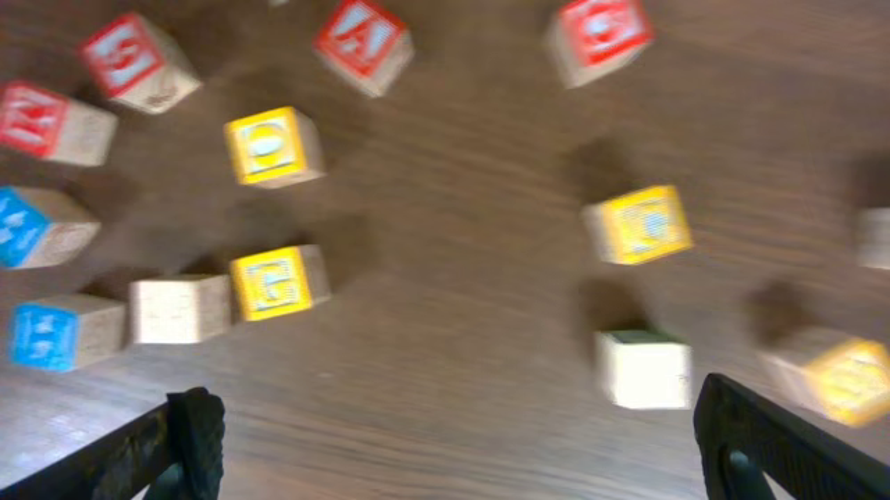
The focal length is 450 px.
Imagine someone sliding the wooden cube seen at (47, 228) over to the plain wood-coloured block seen at (181, 304). Right or left, in the image?
(A) right (B) left
A

Looking from the plain wood-coloured block seen at (181, 304) in the image, is the wooden cube seen at (47, 228) up or down?
(A) up (B) down
A

